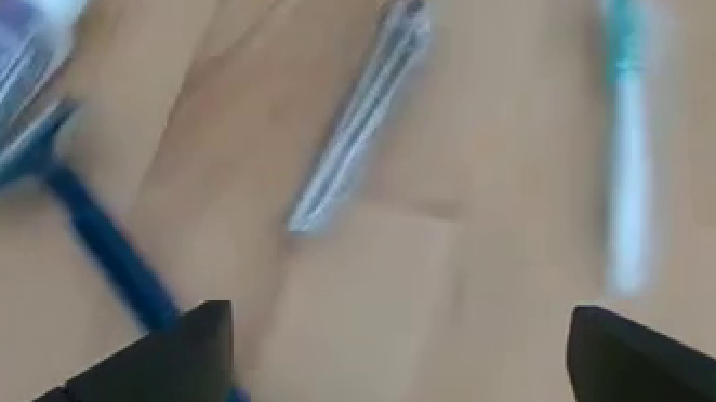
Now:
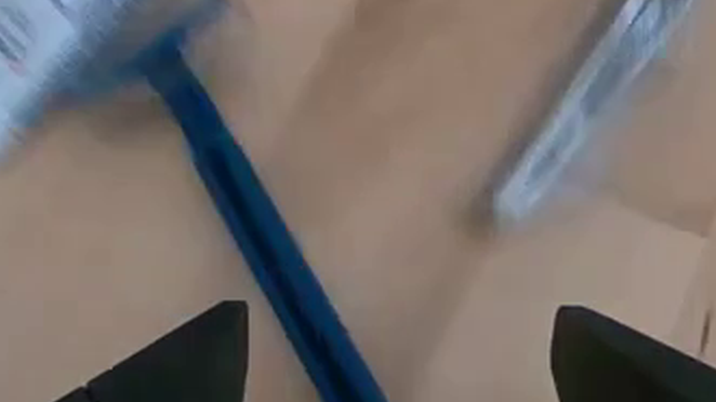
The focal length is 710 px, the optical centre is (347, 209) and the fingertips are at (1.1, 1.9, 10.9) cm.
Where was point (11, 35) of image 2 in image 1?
out of view
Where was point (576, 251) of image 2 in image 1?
[364, 249]
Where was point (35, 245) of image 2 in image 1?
out of view
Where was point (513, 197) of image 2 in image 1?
[303, 220]
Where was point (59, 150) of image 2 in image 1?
out of view
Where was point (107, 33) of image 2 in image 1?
out of view
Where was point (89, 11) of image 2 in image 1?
out of view
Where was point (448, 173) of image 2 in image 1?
[266, 201]
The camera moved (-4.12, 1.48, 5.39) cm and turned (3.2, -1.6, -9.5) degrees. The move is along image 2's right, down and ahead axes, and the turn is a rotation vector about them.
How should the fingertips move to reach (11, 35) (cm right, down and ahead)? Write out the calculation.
In image 1: out of view, so can't triangulate
Estimated depth ≈ 15.7 cm
Right of the camera = (x - centre x) × depth / focal length = (11 - 347) × 15.7 / 710 = -7.4 cm
Down from the camera = (y - centre y) × depth / focal length = (35 - 209) × 15.7 / 710 = -3.8 cm
Offset = (right, down, depth) - fingertips = (-7.4, -3.8, 15.7) - (1.1, 1.9, 10.9) = (-8.5, -5.7, 4.8) cm
Would closing now pinch that exact spot? no
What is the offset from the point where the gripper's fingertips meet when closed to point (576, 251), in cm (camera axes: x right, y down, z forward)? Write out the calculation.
In image 1: (364, 249)
Lens distortion: small
With the camera's turn undone = (364, 249) rotated by (-3.2, 1.6, 9.5) degrees = (374, 293)
Parallax in x = 374 - 576 = -202 px
Pixels from centre = 374 - 347 = 27 px
Depth = (focal length × move right - pixels from centre × move ahead) / parallax = (710 × (-4.12) - 27 × 5.39) / (-202) = (-2925.2 - 145.53) / (-202) = -3070.73 / (-202) = 15.2 cm
Right of the camera = (x - centre x) × depth / focal length = (576 - 347) × 15.2 / 710 = 4.9 cm
Down from the camera = (y - centre y) × depth / focal length = (251 - 209) × 15.2 / 710 = 0.9 cm
Offset = (right, down, depth) - fingertips = (4.9, 0.9, 15.2) - (1.1, 1.9, 10.9) = (3.8, -1.0, 4.3) cm
Would closing now pinch that exact spot? no
